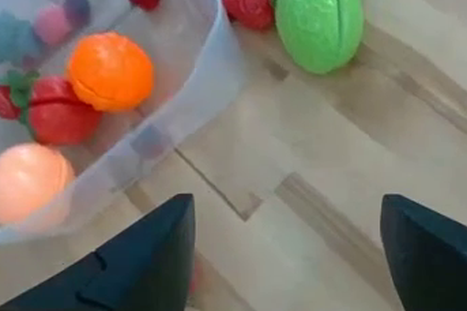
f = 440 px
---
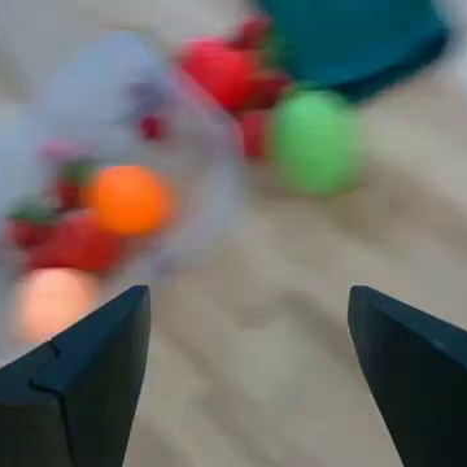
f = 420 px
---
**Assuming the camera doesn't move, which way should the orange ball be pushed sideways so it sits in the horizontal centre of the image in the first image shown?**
right

